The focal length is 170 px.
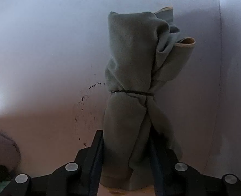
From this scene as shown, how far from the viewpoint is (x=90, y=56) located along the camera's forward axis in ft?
0.469

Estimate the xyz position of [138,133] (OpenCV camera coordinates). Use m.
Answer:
(0.010, 0.020, 0.095)

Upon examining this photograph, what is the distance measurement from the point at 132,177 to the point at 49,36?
14.3cm

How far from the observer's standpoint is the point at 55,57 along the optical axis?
5.87 inches

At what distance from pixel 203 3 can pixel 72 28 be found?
12.2cm

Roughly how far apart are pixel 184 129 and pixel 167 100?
3.1 cm

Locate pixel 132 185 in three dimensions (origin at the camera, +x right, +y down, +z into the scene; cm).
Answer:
(0.8, 5.9, 10.3)

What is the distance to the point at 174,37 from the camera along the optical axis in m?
0.083

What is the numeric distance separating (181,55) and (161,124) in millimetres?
42

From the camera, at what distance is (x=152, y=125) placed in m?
0.099

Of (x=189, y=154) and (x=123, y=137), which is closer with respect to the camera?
(x=123, y=137)

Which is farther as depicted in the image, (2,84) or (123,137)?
(2,84)

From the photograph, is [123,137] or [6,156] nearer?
[123,137]

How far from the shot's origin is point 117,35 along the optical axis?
87mm

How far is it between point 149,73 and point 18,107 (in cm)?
15.2

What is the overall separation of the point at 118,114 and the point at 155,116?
2.2 centimetres

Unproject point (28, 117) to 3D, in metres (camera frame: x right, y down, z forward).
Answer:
(-0.099, 0.022, 0.163)

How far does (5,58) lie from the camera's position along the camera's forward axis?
0.161 metres

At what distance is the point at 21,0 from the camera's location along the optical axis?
14.9cm

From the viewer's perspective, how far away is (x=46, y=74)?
0.153m

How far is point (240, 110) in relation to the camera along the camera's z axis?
9.4 cm
